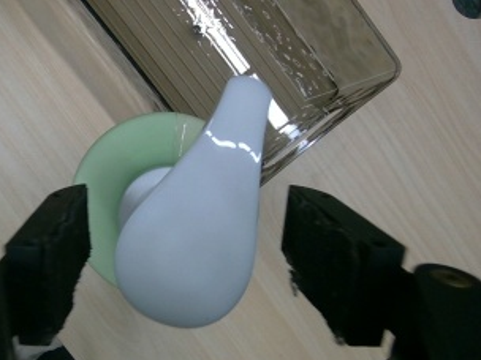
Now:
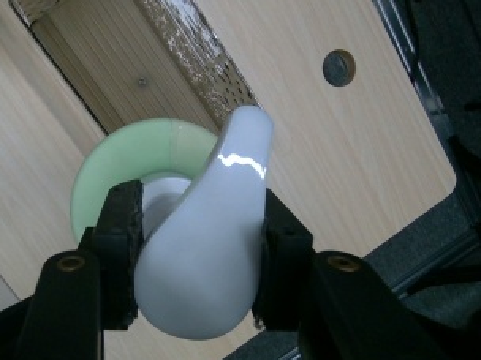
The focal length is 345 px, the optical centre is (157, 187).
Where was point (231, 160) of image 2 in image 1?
moved
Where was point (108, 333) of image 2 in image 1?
out of view
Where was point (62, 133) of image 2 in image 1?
[93, 104]
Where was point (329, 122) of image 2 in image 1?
[462, 71]
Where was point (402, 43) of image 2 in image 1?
out of view
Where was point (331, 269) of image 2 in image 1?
on the gripper
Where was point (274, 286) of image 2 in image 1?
on the gripper
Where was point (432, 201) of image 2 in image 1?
out of view
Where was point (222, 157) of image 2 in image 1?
moved
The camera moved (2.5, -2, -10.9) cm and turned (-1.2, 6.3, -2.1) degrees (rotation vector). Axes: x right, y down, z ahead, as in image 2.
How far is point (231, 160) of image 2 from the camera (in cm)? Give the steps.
Match in image 1: it moved, so can't triangulate
Depth ≈ 9.2 cm
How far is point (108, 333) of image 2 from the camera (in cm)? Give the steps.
Match in image 1: out of view, so can't triangulate
Depth ≈ 44.9 cm
